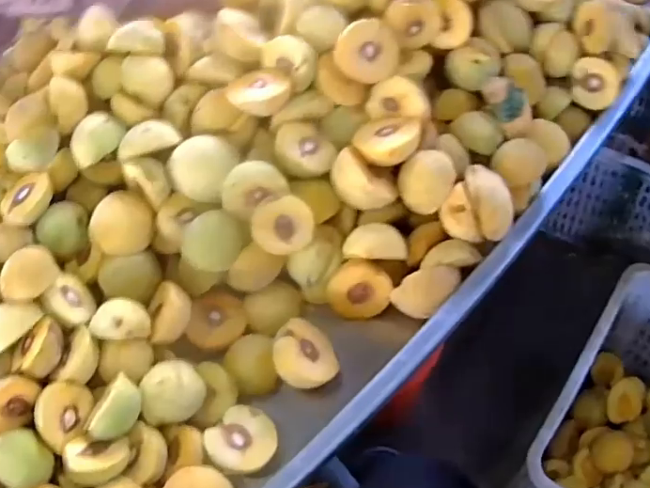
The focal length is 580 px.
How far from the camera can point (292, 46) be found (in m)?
0.601

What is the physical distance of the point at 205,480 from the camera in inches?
19.12

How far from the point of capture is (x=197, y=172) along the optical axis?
23.05 inches

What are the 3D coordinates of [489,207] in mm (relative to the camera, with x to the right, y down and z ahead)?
(164, -37, 561)

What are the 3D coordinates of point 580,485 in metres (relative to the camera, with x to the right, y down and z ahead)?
(0.387, 0.338, 0.736)

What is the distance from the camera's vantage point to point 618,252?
105.3 centimetres

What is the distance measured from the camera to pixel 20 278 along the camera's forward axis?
20.28 inches

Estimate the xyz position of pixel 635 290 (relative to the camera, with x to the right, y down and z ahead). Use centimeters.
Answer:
(46.2, 5.9, 76.6)

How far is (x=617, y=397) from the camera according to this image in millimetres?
825

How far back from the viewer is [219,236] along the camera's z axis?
577 millimetres

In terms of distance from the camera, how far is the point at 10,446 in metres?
0.457

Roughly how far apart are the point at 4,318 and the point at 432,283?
0.426 meters

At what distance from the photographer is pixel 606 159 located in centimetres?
90.9
